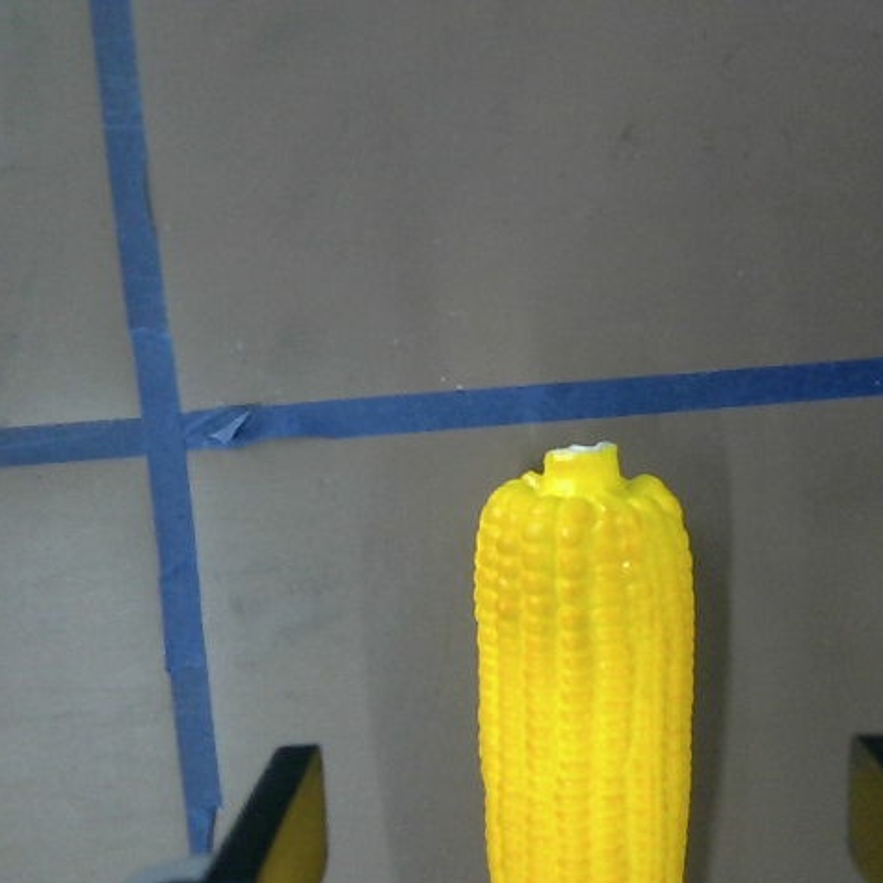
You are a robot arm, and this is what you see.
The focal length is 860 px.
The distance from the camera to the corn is 18.5 cm.
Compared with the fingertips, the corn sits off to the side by 0.2 cm right.
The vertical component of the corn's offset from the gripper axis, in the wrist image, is 2.3 cm up.
